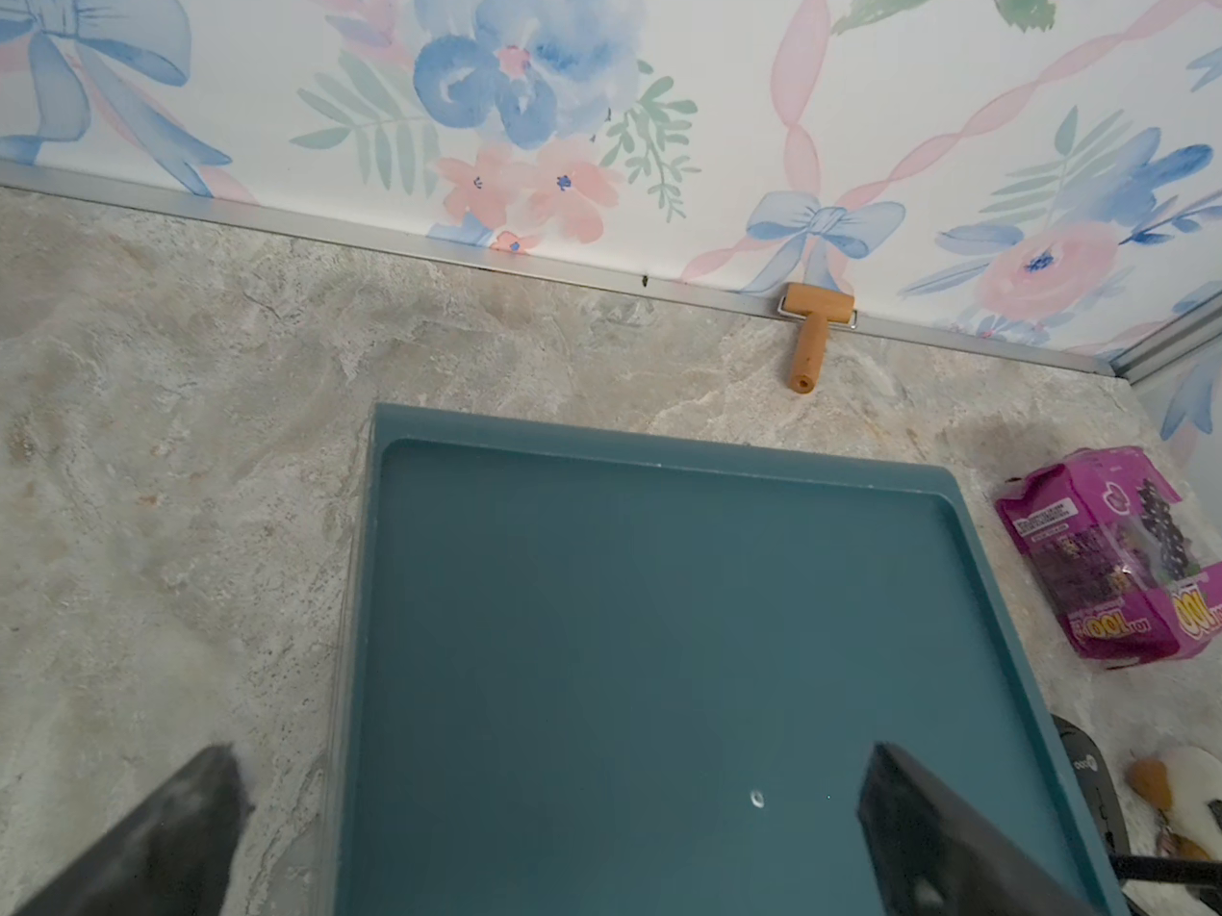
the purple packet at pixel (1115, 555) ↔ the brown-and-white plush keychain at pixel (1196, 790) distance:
151 millimeters
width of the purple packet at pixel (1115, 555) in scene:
121 millimeters
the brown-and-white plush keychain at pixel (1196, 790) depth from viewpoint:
449 millimeters
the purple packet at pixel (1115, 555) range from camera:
489 millimeters
